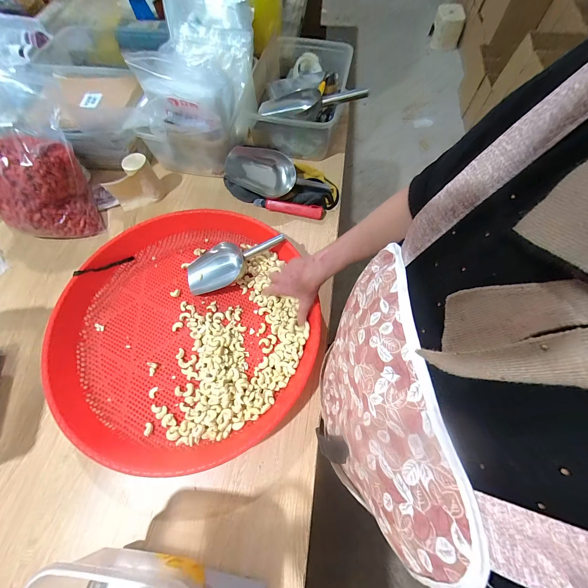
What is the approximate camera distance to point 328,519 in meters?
0.951

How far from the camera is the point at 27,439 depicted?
47.5 centimetres

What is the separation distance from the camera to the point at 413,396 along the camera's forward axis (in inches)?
6.82

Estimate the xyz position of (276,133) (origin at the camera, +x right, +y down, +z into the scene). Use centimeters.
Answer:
(-4.7, -42.5, 70.0)

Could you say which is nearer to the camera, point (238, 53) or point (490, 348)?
point (490, 348)

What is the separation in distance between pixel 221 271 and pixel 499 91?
177.4 centimetres

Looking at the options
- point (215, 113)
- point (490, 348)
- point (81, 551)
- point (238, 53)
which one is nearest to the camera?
point (490, 348)

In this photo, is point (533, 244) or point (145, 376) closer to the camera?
point (533, 244)

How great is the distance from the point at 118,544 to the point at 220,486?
0.538 ft

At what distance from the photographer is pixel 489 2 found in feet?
5.175

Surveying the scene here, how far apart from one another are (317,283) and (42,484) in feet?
1.896

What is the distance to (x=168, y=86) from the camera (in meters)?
0.508

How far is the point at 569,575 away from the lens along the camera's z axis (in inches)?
4.16

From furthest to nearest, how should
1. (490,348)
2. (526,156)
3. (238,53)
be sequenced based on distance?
1. (238,53)
2. (526,156)
3. (490,348)

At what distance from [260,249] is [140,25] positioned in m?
0.891

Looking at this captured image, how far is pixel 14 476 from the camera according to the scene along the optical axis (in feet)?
1.487

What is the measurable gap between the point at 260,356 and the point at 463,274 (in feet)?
1.397

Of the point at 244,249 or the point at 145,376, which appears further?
the point at 244,249

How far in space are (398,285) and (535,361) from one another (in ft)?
0.345

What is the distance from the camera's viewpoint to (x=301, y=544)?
41.5 centimetres

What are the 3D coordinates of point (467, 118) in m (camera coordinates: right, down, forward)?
(1.091, -1.100, 1.660)

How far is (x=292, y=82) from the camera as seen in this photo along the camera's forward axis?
729 mm

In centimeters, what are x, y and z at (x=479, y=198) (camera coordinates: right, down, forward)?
(11.9, -6.1, 16.9)
